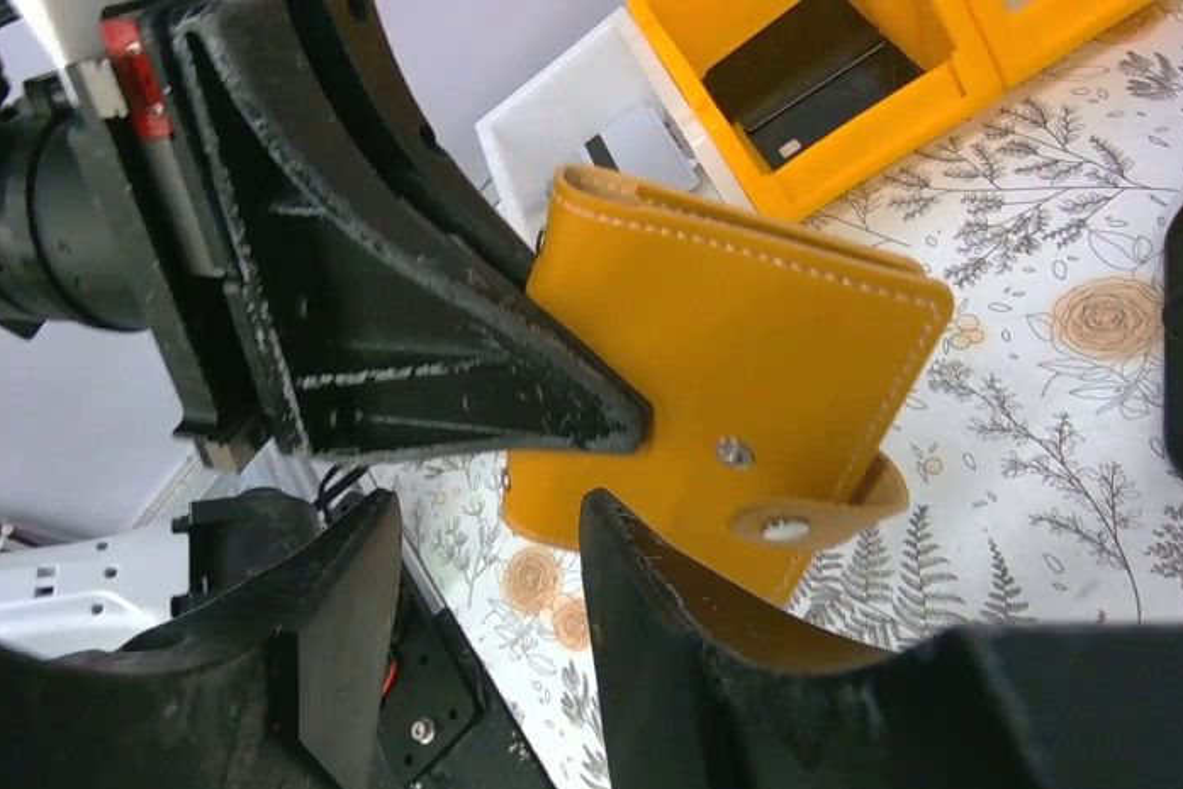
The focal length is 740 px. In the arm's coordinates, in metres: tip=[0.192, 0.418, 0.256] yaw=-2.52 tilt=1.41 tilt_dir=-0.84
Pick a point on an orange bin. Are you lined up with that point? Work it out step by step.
Orange bin: at (978, 43)
Going straight down, the gripper lands at: (822, 672)
Error right in the picture ≈ 0.140 m
Error up in the picture ≈ 0.259 m
Picture right, in the arm's axes = (cos(yaw), sin(yaw)) = (cos(-2.52), sin(-2.52)) = (-0.813, -0.582)
Picture up, in the arm's axes = (-sin(yaw), cos(yaw)) = (0.582, -0.813)
Move = error right · picture right + error up · picture up = 0.140 · (-0.813, -0.582) + 0.259 · (0.582, -0.813) = (0.037, -0.292) m
Goal = tip + move = (0.192, 0.418) + (0.037, -0.292) = (0.229, 0.126) m
Length of the move = √(0.037² + (-0.292)²) = 0.294 m
Lined up (within 0.02 m)? 0.294 ≥ 0.02, so no
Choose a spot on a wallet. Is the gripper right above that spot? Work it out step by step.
Wallet: at (762, 323)
Going straight down, the gripper lands at: (822, 672)
Error right in the picture ≈ 0.057 m (measured in the arm's xy plane; from this camera angle, the point appears left of the landing spot)
Error up in the picture ≈ 0.028 m
Picture right, in the arm's axes = (cos(yaw), sin(yaw)) = (cos(-2.52), sin(-2.52)) = (-0.813, -0.582)
Picture up, in the arm's axes = (-sin(yaw), cos(yaw)) = (0.582, -0.813)
Move = error right · picture right + error up · picture up = 0.057 · (-0.813, -0.582) + 0.028 · (0.582, -0.813) = (-0.030, -0.056) m
Goal = tip + move = (0.192, 0.418) + (-0.030, -0.056) = (0.162, 0.362) m
Length of the move = √((-0.030)² + (-0.056)²) = 0.064 m
Lined up (within 0.02 m)? 0.064 ≥ 0.02, so no
